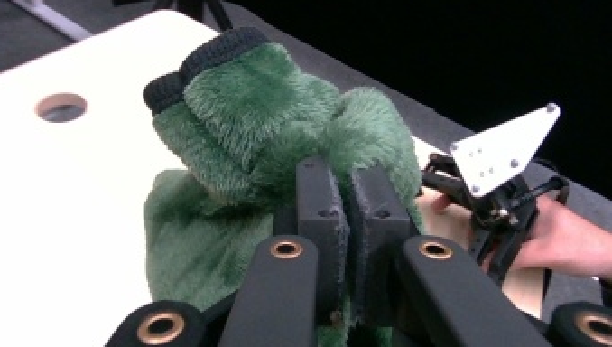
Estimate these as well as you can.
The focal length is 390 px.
distance camera to pixel (576, 270): 0.35 metres
the fur at pixel (280, 127) → pixel (576, 270) length: 0.35 metres
the fur at pixel (280, 127) depth from viewpoint: 0.12 metres
closer to camera (pixel (82, 85) vs pixel (275, 138)): pixel (275, 138)
